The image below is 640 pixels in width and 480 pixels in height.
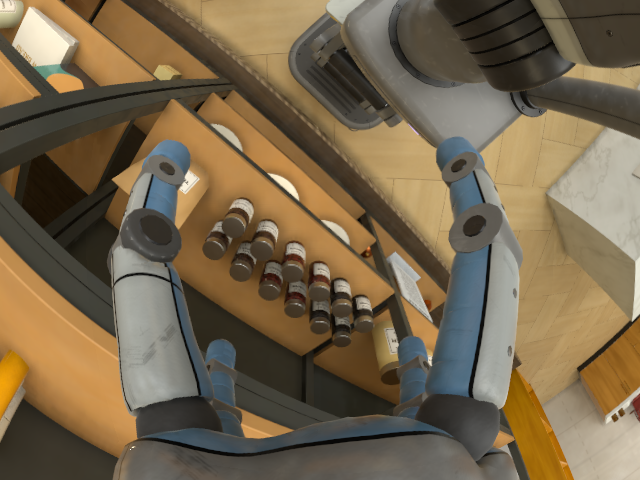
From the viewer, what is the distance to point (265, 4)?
0.998m

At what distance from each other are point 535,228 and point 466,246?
205.8 centimetres

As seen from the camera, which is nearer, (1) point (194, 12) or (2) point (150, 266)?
(2) point (150, 266)

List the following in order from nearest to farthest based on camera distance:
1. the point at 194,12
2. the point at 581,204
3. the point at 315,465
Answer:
the point at 315,465 < the point at 194,12 < the point at 581,204

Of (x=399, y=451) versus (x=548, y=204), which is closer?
(x=399, y=451)

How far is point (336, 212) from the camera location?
964mm

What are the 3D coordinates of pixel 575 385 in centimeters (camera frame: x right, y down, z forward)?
(376.8, 214.6, 286.0)

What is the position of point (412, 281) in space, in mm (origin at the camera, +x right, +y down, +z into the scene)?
(444, 199, 1374)

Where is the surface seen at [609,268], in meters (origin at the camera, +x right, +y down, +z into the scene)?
(1.617, 0.159, 1.096)

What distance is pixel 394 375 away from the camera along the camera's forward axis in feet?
2.298

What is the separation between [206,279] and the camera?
2.440ft

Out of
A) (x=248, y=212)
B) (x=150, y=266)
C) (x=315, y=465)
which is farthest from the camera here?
(x=248, y=212)

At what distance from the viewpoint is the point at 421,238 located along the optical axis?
1433 mm

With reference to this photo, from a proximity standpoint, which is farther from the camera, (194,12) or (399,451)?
(194,12)

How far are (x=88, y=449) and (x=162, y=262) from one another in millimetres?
538

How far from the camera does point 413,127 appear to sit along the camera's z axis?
0.397 m

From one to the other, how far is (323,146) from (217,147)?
69.3 cm

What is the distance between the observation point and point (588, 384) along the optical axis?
2.359 m

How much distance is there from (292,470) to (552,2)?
9.43 inches

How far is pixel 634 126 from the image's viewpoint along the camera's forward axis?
15.6 centimetres

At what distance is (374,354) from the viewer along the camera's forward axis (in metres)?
0.912

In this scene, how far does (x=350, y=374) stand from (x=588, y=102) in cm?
99.9

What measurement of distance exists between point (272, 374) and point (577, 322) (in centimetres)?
312.6
